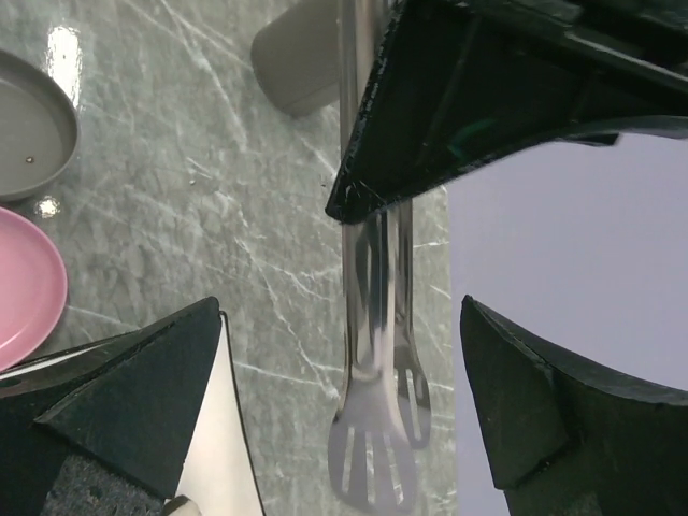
Compared with the fingertips, the shallow round pink dish at <32, 266> sits off to the side by 8.5 inches left.
Moving straight along its axis, the tool tip reaches the level of the shallow round pink dish at <32, 266> after 3.8 inches.
